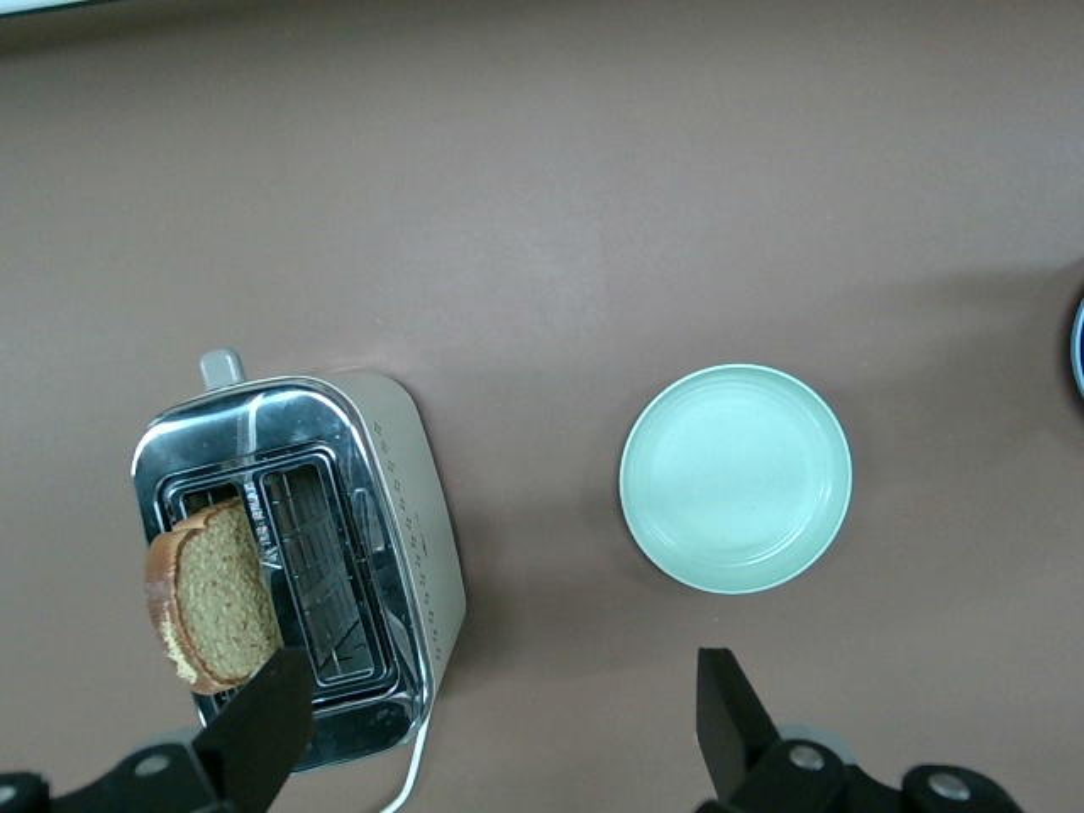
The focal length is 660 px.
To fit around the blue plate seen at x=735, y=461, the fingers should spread 198 mm.
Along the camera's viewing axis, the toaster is 398 mm out.
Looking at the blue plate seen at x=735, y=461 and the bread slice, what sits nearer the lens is the bread slice.
